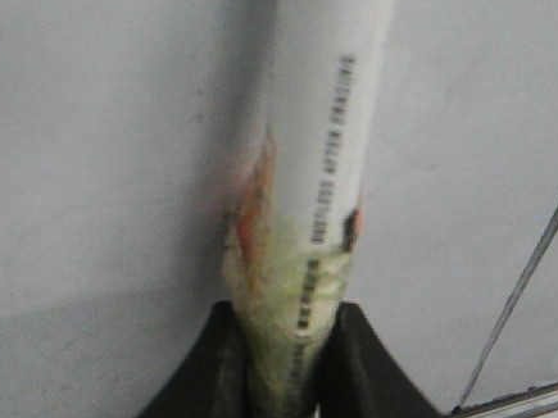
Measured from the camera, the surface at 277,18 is 9 cm away.
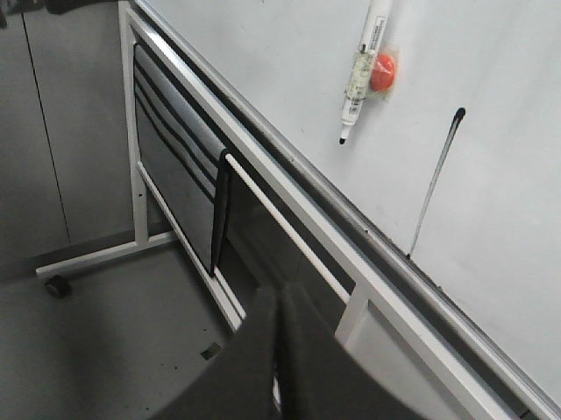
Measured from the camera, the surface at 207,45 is 59 cm away.
